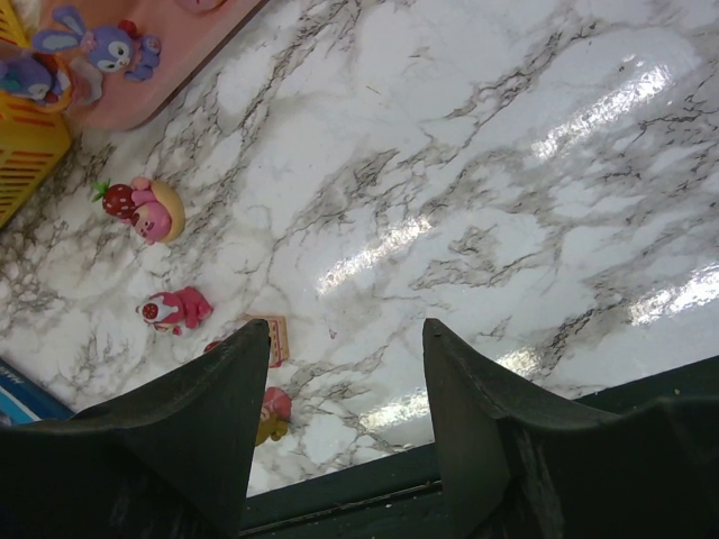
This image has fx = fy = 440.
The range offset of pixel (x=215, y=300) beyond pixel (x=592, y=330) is 13.6 centimeters.
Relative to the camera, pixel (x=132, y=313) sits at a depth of 47.1 centimeters.
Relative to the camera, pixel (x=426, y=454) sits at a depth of 34.3 centimeters.
